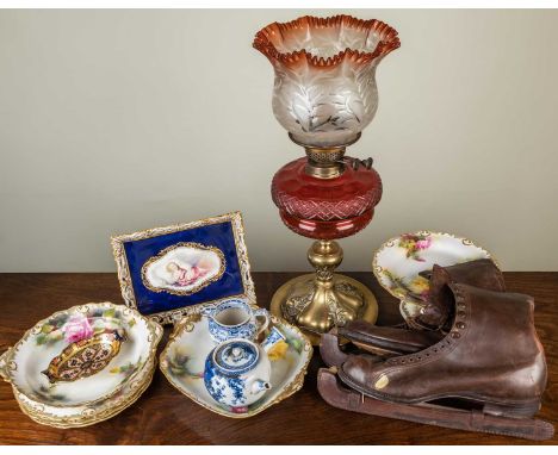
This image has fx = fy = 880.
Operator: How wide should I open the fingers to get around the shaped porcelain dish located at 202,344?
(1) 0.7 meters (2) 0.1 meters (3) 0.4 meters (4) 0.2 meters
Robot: 4
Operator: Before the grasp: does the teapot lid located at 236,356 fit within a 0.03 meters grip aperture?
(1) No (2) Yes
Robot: 1
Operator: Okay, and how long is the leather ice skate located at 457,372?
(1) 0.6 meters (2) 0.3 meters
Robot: 2
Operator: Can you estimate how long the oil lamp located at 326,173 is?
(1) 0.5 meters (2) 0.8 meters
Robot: 1
